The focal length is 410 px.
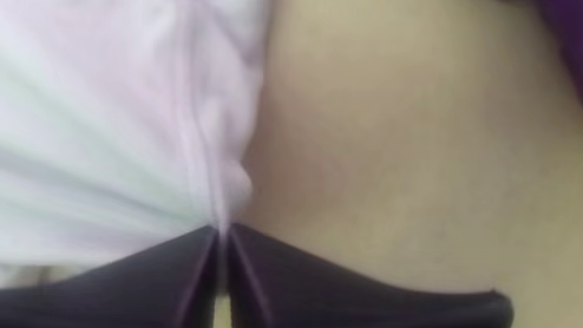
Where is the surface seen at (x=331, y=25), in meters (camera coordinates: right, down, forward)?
(0.018, -0.057, 0.163)

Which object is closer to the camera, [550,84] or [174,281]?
[174,281]

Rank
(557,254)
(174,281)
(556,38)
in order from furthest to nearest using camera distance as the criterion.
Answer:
(557,254)
(556,38)
(174,281)

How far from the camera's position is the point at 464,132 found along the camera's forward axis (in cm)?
16.7

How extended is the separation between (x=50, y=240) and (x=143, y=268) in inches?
5.08

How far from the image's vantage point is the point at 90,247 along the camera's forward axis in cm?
15.9

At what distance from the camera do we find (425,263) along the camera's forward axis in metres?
0.181

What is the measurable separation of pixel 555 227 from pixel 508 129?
60 millimetres

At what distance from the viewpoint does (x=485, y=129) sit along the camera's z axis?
0.165 meters

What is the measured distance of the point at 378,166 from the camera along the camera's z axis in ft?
0.571

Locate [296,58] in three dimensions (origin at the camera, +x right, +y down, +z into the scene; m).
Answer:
(0.003, -0.044, 0.167)

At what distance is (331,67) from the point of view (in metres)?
0.167

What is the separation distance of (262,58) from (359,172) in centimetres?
6.4

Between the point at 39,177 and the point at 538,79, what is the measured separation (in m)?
0.227

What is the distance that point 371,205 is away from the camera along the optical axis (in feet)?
0.584

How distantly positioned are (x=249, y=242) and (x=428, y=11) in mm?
128

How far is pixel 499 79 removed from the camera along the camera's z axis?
0.160m

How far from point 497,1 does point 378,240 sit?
11.9cm

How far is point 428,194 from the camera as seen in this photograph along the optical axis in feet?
0.571

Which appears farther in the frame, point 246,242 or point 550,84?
point 550,84

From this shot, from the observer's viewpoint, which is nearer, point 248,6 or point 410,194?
point 248,6

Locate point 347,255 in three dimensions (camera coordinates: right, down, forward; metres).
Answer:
(0.027, 0.042, 0.185)

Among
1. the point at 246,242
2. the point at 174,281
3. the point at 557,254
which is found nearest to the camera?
the point at 174,281
